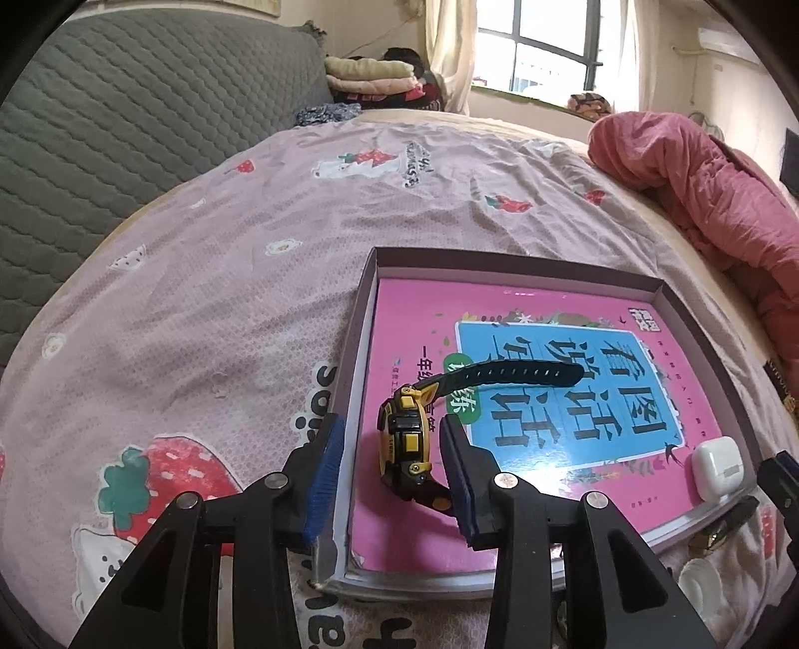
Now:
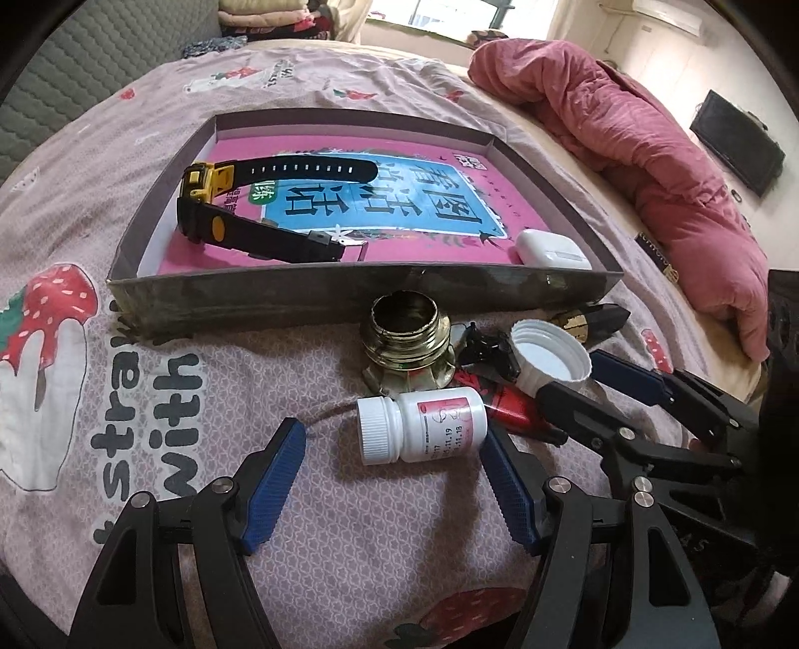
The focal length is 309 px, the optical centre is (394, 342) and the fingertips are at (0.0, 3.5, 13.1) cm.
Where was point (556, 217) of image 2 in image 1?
[718, 398]
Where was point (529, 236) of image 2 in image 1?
[705, 453]
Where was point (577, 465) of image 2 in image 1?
out of view
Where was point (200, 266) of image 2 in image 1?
[407, 526]
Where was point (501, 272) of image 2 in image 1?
[685, 525]
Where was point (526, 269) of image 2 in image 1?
[702, 512]
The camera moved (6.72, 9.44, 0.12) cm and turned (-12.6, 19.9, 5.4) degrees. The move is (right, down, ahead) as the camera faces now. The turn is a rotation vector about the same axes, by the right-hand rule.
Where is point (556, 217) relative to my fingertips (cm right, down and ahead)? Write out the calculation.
In image 1: (718, 398)
Lens distortion: too large to triangulate
Depth by eye ~ 23.0 cm
Right of the camera ~ 14.3 cm
Down from the camera ~ -11.0 cm
Offset = (right, down, depth) - fingertips = (14.3, -11.0, 23.0) - (0.0, 3.5, 13.1) = (14.3, -14.5, 9.9) cm
Between the fingers? no
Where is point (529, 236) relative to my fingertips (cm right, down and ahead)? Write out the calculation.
In image 1: (705, 453)
Lens distortion: too large to triangulate
Depth by eye ~ 18.3 cm
Right of the camera ~ 9.0 cm
Down from the camera ~ -7.1 cm
Offset = (right, down, depth) - fingertips = (9.0, -7.1, 18.3) - (0.0, 3.5, 13.1) = (9.0, -10.6, 5.2) cm
Between the fingers? no
